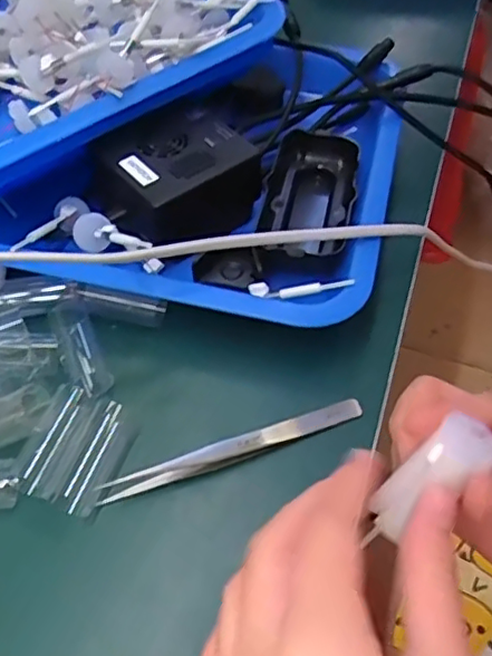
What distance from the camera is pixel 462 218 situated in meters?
1.345

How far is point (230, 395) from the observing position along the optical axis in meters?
0.361

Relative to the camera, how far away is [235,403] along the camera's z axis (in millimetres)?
361

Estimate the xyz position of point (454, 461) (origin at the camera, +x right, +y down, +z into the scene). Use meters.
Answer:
(0.067, 0.043, 0.211)

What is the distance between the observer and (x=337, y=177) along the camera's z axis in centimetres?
42.3

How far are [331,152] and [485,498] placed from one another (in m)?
0.268

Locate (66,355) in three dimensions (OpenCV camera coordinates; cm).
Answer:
(-9.0, 1.3, 33.2)

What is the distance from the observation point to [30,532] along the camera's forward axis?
290mm

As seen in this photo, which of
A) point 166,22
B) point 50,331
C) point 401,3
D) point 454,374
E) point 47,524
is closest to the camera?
point 47,524

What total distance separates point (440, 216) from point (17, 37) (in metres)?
1.128

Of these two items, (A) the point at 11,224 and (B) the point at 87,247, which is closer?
(B) the point at 87,247

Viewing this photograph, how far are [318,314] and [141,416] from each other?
0.355 ft

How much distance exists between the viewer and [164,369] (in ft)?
1.183

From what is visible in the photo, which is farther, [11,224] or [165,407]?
[11,224]

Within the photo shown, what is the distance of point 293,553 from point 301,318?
0.153m

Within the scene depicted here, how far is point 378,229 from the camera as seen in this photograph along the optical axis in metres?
0.359

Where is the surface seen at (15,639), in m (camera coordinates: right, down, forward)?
(-0.090, 0.122, 0.266)

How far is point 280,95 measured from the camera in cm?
47.0

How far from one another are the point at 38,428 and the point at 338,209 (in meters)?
0.214

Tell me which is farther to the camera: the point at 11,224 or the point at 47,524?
the point at 11,224

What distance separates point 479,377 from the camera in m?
1.295

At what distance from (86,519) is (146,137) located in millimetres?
211

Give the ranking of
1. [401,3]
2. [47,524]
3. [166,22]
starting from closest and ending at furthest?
[47,524], [166,22], [401,3]
